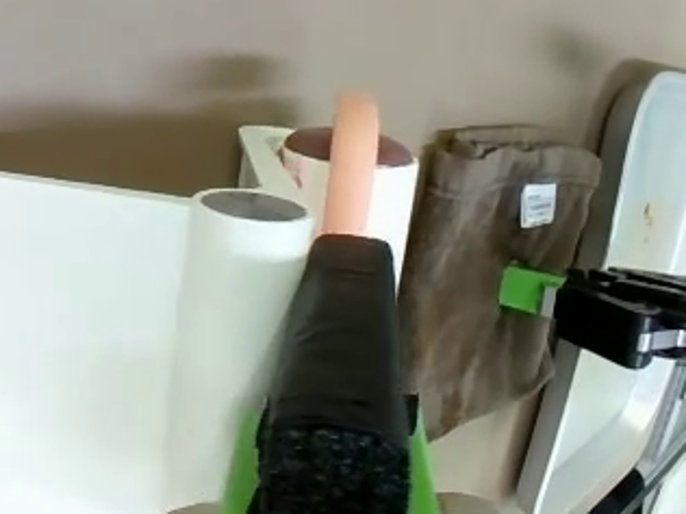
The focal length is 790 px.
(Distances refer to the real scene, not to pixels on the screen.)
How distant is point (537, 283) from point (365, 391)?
0.295m

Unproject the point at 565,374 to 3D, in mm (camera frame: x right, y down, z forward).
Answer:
(154, 82, 529)

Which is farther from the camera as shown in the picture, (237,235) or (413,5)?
(413,5)

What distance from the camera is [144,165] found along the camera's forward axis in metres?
0.230

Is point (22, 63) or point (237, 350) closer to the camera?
point (237, 350)

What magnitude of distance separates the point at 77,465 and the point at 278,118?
0.136m

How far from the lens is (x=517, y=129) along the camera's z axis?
1.250ft

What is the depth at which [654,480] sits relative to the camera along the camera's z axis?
73.65 inches

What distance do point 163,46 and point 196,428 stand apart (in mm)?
114

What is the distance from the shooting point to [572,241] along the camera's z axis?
459 millimetres

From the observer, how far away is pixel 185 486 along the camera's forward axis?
17.4cm

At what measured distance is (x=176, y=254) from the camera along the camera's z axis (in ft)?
0.555

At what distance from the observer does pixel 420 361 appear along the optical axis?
376 millimetres

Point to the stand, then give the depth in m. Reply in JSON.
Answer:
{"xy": [20, 343], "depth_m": 0.176}

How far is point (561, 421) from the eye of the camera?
1.749 ft

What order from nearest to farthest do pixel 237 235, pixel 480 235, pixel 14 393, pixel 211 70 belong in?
pixel 237 235, pixel 14 393, pixel 211 70, pixel 480 235

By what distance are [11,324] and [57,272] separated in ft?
0.061

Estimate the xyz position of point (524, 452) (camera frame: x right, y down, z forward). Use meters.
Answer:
(0.135, 0.144, 0.564)
